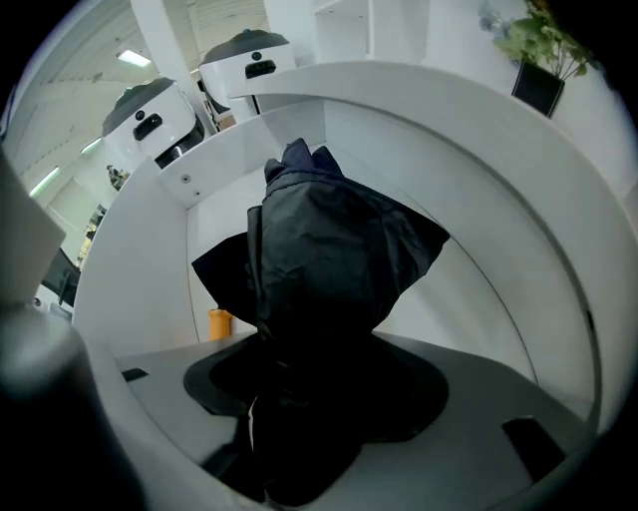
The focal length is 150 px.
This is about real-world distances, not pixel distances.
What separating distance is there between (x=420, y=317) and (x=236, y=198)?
0.284 metres

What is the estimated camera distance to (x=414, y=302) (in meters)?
0.126

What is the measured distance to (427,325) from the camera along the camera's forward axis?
0.378 ft

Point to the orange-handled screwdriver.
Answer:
(219, 321)

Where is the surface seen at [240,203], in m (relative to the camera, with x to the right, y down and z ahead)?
(-0.115, -0.079, 0.206)

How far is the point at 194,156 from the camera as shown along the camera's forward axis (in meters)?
0.162

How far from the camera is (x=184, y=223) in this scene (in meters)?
0.195

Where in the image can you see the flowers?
(539, 45)

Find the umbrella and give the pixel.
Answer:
[319, 270]

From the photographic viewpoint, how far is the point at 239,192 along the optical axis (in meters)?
0.218

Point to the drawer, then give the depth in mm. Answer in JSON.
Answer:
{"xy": [230, 169], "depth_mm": 208}

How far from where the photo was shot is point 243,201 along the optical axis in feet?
0.682

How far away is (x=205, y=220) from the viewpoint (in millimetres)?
199

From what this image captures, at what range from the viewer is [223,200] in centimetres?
21.3

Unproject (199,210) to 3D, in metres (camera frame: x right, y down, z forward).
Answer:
(-0.197, -0.076, 0.210)

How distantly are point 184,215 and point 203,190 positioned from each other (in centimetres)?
5.3
